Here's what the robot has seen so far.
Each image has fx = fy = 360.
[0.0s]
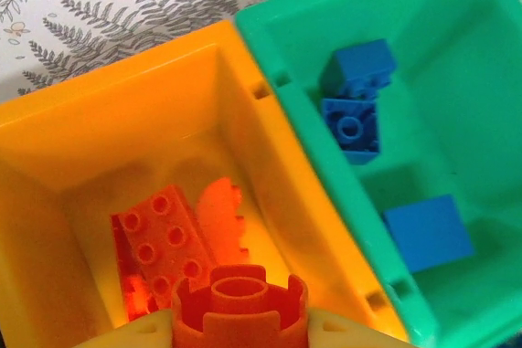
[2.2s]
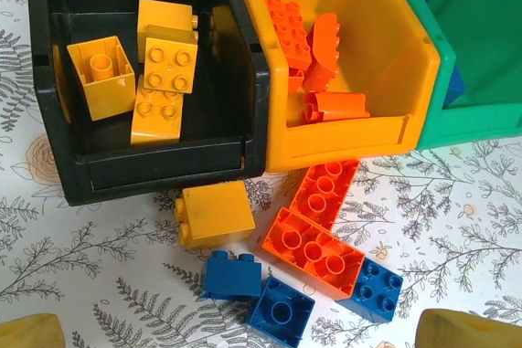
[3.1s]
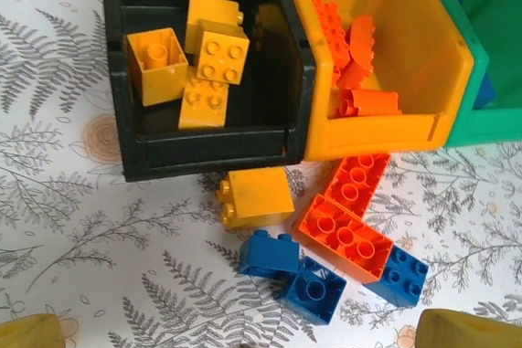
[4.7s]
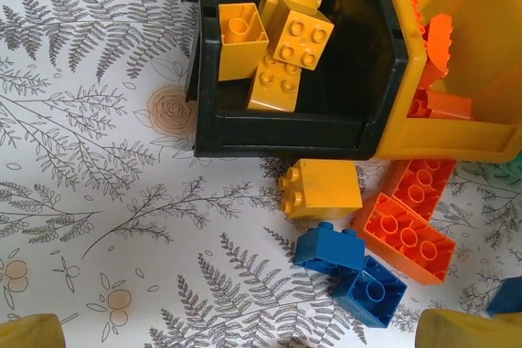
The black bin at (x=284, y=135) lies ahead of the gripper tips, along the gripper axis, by 0.14m.
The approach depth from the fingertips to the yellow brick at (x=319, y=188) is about 0.13m.
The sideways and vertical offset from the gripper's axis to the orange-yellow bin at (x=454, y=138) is 0.15m to the right and 0.00m up.
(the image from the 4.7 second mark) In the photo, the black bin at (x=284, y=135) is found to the right of the gripper.
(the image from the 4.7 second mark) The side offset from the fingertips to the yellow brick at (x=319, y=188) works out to 0.05m to the right.
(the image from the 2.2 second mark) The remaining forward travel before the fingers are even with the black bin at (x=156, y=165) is 0.12m.
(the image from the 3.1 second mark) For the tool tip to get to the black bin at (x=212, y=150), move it 0.01m to the left, 0.00m up and 0.14m forward.
